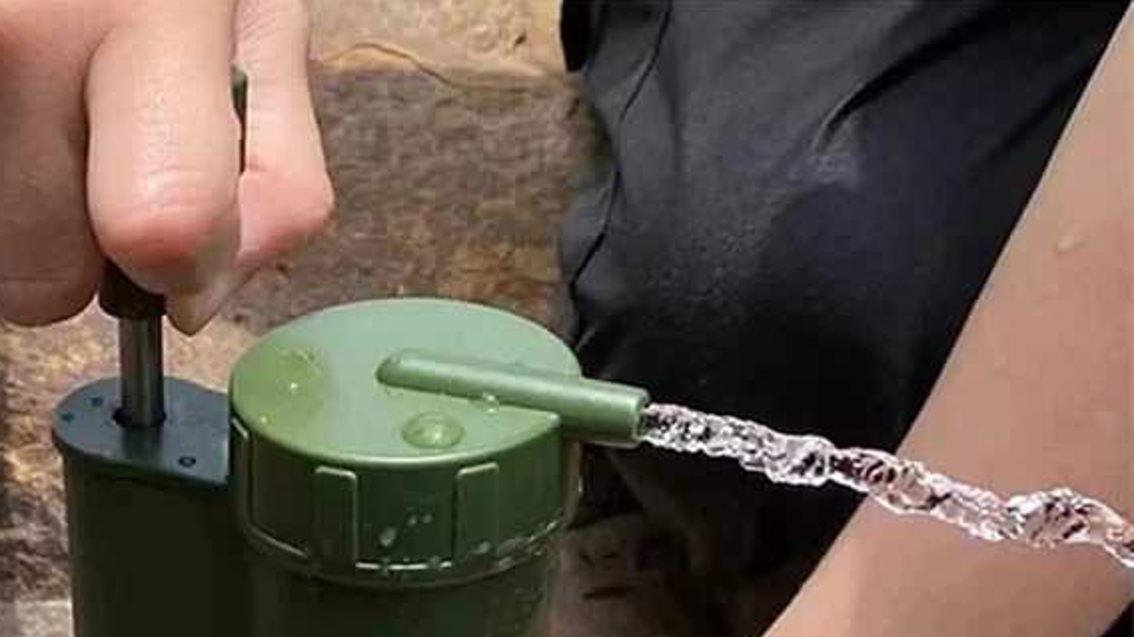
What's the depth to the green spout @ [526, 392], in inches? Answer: 26.9 in
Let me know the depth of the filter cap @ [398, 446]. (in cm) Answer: 67.2 cm
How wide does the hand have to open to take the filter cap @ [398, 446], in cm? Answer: 6.2 cm
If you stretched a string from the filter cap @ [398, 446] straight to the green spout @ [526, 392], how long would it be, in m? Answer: 0.028 m
